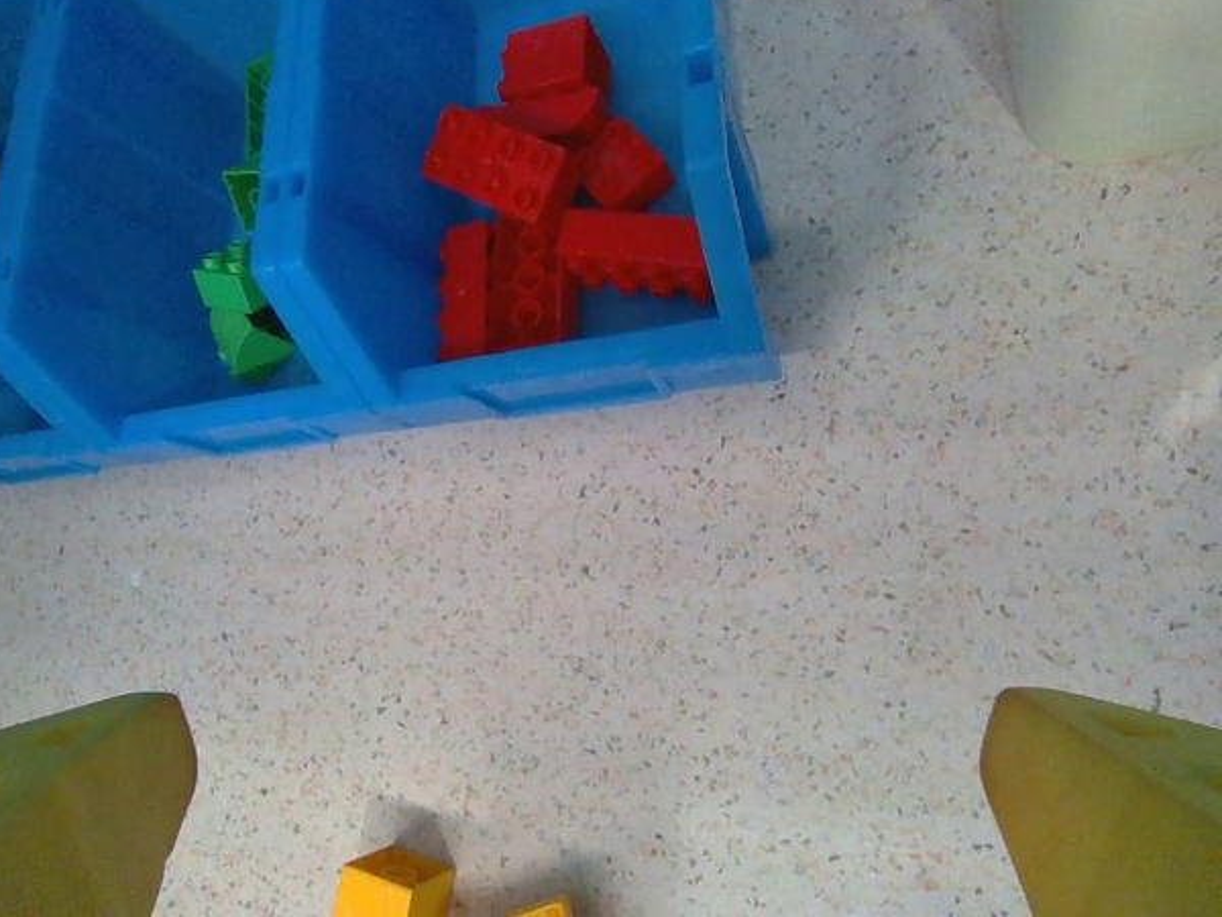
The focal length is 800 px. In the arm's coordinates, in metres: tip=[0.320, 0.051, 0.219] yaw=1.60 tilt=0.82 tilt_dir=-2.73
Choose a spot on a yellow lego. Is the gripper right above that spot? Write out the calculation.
Yellow lego: pixel (398, 887)
Spot straight below the gripper: (805, 690)
Error right in the picture ≈ -0.146 m
Error up in the picture ≈ -0.068 m
Picture right, in the arm's axes = (cos(yaw), sin(yaw)) = (cos(1.60), sin(1.60)) = (-0.029, 1.000)
Picture up, in the arm's axes = (-sin(yaw), cos(yaw)) = (-1.000, -0.029)
Move = error right * picture right + error up * picture up = -0.146 * (-0.029, 1.000) + (-0.068) * (-1.000, -0.029) = (0.072, -0.144) m
Target = tip + move = (0.320, 0.051) + (0.072, -0.144) = (0.392, -0.093) m
Length of the move = sqrt(0.072^2 + (-0.144)^2) = 0.161 m
Lined up (within 0.02 m)? 0.161 >= 0.02, so no
